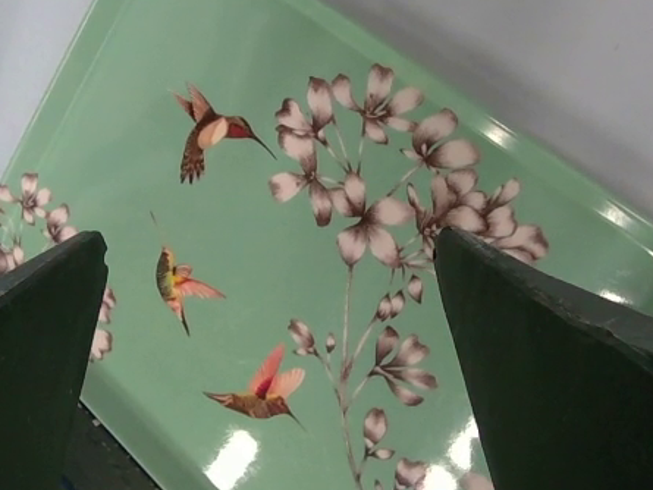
fingertips—the tray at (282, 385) distance in m? Roughly is fine.
=> 0.23
